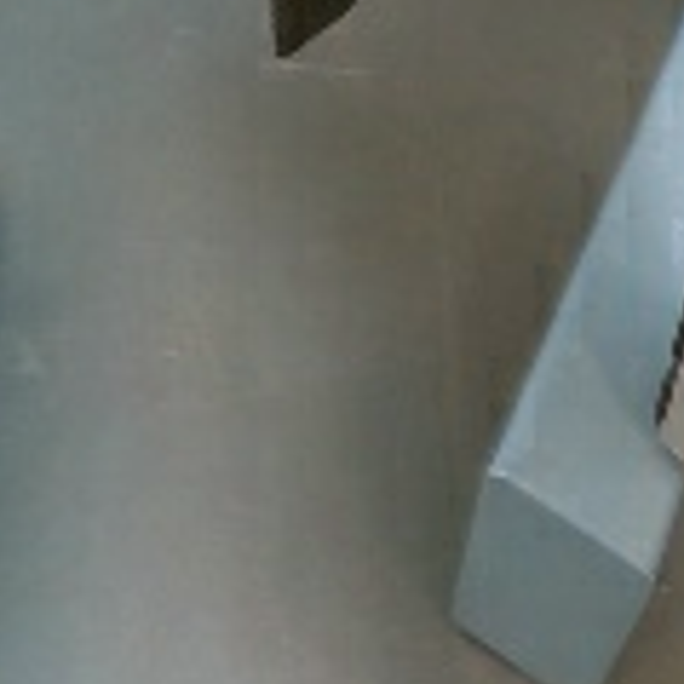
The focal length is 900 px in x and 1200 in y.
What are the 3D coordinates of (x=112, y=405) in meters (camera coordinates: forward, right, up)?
(0.190, -0.047, -0.010)

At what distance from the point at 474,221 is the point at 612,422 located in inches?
3.38

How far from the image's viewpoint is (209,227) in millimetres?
214

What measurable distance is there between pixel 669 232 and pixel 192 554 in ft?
0.320

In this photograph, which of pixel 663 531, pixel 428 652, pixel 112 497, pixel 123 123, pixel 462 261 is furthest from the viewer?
pixel 123 123

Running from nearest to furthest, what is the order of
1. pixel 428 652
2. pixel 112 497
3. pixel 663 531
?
pixel 663 531
pixel 428 652
pixel 112 497

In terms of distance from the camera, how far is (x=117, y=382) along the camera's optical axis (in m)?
0.193

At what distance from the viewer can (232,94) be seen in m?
0.237

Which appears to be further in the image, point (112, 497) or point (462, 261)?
point (462, 261)

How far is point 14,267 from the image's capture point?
212 millimetres

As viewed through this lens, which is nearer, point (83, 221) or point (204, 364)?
point (204, 364)

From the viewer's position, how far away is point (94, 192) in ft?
0.730

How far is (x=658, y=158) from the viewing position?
6.42 inches

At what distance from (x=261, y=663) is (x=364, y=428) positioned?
0.137ft

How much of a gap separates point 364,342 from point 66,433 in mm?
62

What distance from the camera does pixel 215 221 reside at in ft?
0.704

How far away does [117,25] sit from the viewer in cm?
25.5

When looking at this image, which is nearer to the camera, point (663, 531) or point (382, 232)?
point (663, 531)

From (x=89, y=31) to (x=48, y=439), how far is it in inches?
4.12

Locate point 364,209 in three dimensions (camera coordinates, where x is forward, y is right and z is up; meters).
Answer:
(0.213, 0.006, 0.023)

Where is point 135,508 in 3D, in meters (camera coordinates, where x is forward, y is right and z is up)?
(0.177, -0.039, -0.024)

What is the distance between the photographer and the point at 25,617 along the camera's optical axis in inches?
6.58

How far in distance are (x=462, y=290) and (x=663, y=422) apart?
0.255ft
